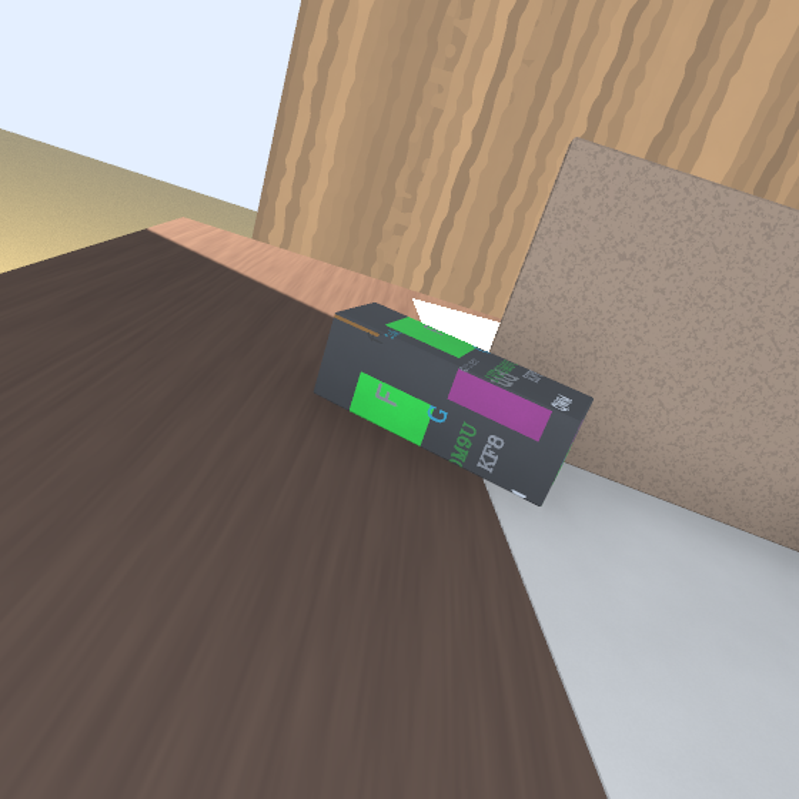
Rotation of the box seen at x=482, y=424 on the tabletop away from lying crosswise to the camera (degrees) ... 25 deg
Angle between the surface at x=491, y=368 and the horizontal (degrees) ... 0 deg
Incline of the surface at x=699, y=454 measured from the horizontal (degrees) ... 90 deg
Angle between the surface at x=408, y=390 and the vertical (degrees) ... 0 deg
